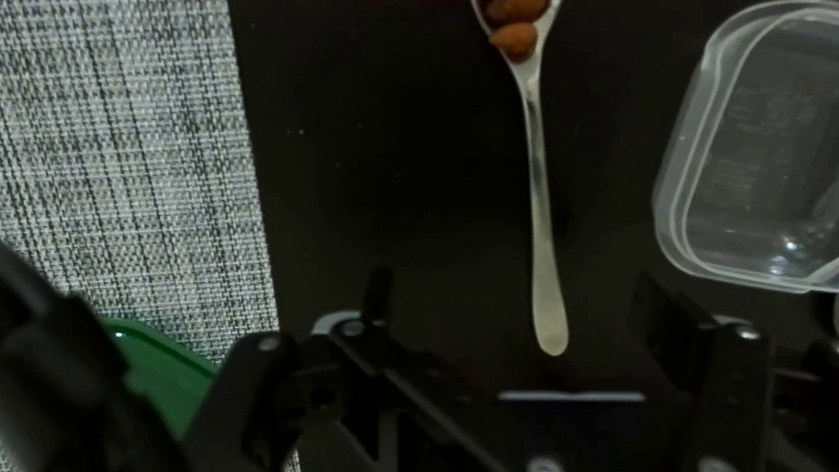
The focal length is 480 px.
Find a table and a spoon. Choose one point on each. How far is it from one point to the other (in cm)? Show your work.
Table: at (393, 164), depth ≈ 17.8 cm
Spoon: at (541, 196), depth ≈ 18.6 cm
Difference across the image ≈ 5.8 cm
Depth difference = 18.6 - 17.8 = 0.8 cm
Distance = √(difference across the image² + depth difference²) = √(5.8² + 0.8²) = 5.9 cm
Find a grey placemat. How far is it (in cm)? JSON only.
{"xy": [130, 164], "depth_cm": 17.1}
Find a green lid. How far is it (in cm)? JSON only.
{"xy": [164, 373], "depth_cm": 19.1}
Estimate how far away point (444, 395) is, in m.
0.088
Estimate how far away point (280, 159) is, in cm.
17.4
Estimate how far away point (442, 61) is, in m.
0.168
